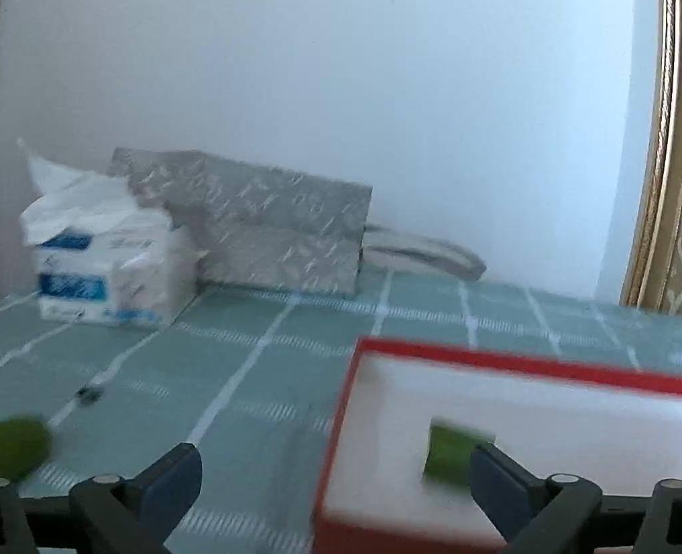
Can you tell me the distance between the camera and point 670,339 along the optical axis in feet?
1.757

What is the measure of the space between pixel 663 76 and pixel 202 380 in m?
0.757

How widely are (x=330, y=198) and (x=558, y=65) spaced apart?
0.500m

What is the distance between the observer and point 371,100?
0.778 meters

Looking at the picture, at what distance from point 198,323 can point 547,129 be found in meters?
0.631

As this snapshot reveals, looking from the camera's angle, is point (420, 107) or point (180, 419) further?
point (420, 107)

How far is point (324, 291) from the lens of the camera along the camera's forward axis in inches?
21.28

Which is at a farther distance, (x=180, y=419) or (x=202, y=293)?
(x=202, y=293)

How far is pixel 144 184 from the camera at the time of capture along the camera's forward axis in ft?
1.680

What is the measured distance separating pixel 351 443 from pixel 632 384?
0.777ft

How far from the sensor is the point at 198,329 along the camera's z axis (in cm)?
42.6

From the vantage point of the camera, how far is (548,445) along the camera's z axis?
0.977ft

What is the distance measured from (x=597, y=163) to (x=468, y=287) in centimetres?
36.2

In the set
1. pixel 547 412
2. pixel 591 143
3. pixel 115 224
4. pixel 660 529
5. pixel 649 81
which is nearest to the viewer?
pixel 660 529

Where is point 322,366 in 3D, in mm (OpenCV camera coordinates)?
(-14, 69, 385)

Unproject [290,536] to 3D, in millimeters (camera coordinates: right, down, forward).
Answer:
(-24, 122, 214)

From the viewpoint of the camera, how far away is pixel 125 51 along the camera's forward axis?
797 mm

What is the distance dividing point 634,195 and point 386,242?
0.420 m

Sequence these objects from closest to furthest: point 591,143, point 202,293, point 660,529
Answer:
point 660,529, point 202,293, point 591,143

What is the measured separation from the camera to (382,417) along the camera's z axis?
0.318 metres

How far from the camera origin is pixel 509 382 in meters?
0.356

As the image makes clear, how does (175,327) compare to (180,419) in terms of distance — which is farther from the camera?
(175,327)

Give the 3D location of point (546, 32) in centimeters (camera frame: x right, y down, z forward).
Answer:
(33.5, -41.2, 71.1)
